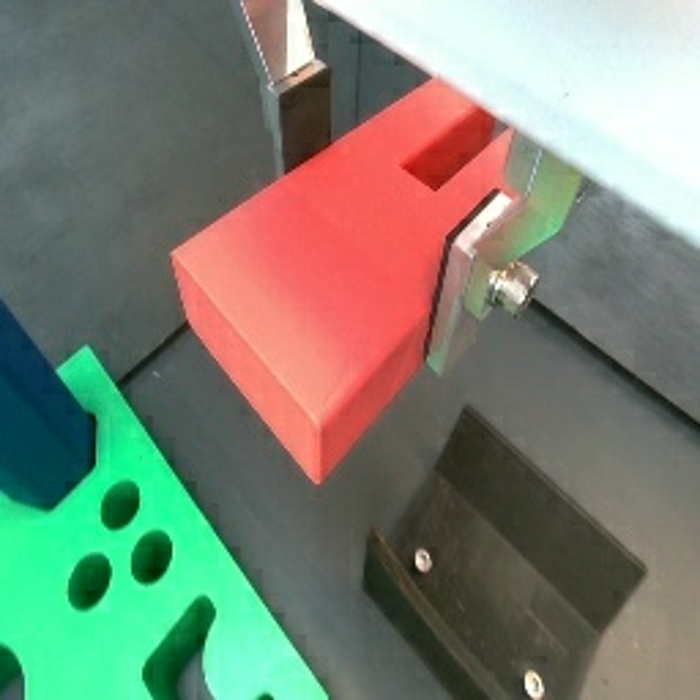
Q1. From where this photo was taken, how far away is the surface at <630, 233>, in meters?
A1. 0.324

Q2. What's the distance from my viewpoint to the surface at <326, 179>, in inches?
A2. 6.1

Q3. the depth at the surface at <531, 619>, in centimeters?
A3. 25.2

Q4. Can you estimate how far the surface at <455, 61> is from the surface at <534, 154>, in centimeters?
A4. 3.4

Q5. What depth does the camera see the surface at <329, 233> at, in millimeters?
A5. 141

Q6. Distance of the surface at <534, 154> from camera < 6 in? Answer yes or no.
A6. yes

